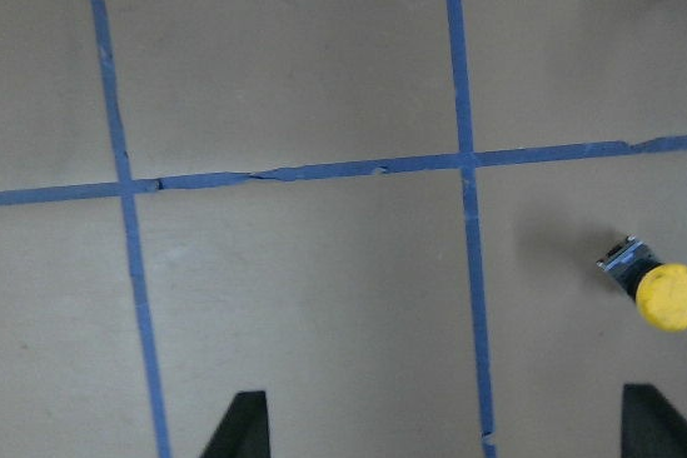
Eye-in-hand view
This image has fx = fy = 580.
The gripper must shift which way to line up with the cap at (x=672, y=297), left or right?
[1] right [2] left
1
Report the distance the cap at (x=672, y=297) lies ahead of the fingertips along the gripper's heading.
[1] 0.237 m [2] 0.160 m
2
